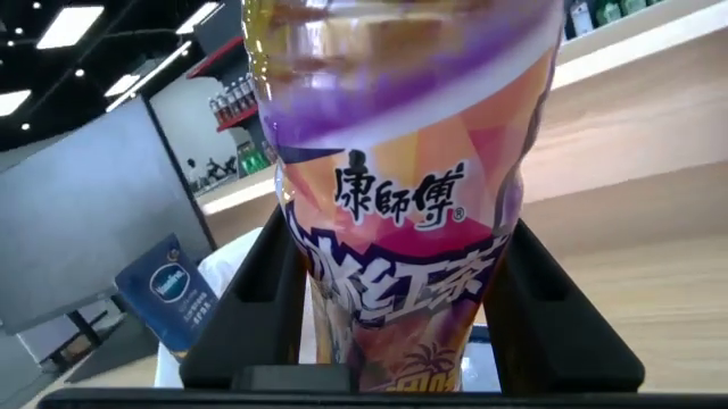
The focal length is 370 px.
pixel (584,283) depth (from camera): 13.6 inches
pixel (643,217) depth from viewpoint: 15.2 inches
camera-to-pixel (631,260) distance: 13.5 inches
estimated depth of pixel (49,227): 26.5 inches
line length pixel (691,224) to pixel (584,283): 4.5 inches
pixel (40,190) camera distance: 25.8 inches
